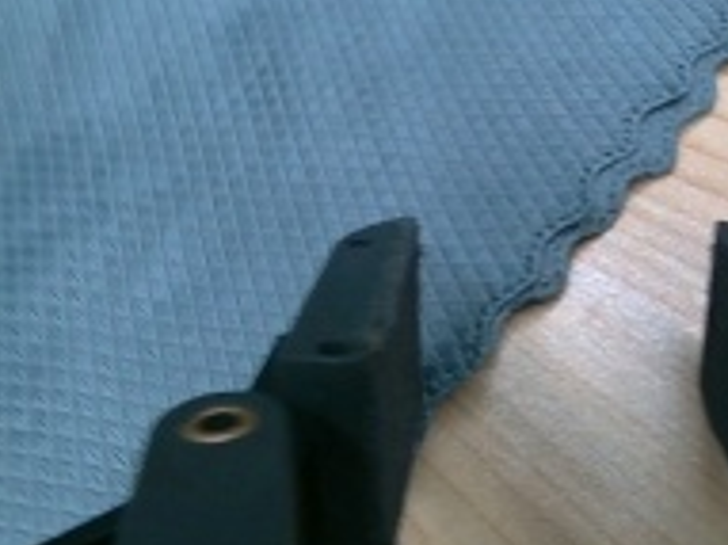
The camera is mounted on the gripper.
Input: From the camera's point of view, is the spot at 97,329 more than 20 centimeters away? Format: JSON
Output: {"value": false}
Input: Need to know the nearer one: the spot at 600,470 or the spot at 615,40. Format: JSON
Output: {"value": "spot at 600,470"}
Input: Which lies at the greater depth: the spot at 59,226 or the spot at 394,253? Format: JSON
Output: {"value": "spot at 59,226"}
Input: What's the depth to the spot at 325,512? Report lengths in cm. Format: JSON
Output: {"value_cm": 7.4}
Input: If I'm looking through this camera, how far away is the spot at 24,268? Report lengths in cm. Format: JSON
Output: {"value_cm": 13.6}
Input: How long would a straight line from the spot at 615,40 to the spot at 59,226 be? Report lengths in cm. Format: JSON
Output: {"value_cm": 9.5}
